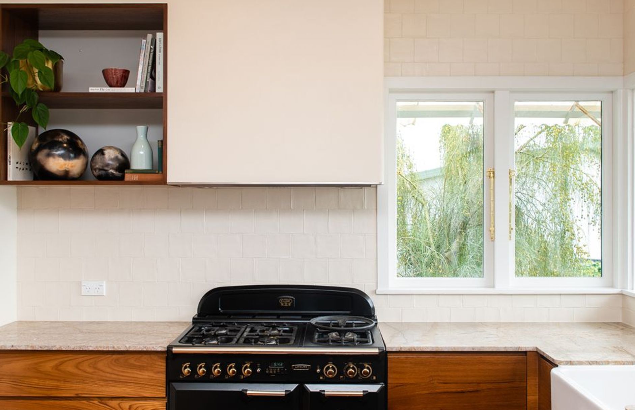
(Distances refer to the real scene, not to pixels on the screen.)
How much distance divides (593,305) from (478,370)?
0.96m

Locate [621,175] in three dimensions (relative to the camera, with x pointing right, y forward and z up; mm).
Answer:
(1611, 2856, 159)

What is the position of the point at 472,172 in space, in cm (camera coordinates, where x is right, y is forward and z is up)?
(86, 303, 18)

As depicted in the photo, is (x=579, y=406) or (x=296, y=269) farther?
(x=296, y=269)

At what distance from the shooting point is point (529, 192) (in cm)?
299

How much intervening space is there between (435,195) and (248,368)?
4.49 feet

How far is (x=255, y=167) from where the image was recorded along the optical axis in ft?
8.69

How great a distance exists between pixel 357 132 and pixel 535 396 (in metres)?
1.41

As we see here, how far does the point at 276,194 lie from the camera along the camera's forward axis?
301cm

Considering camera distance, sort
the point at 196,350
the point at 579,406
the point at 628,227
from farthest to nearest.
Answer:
1. the point at 628,227
2. the point at 196,350
3. the point at 579,406

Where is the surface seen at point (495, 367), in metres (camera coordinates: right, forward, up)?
(0.78, 2.38, -0.71)

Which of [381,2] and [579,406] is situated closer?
[579,406]

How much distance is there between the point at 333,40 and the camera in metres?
2.63

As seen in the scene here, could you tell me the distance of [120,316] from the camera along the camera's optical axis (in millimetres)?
3033

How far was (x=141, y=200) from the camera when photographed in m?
3.06

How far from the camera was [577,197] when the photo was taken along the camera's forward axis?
2.97 metres

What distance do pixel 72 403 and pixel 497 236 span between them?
218 centimetres

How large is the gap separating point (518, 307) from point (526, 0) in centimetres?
164

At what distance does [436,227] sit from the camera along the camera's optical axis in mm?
3033

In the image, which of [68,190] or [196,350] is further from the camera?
[68,190]

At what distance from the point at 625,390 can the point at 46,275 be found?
2.84 meters

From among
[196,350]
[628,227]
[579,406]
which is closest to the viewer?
[579,406]

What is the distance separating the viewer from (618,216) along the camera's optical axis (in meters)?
2.89
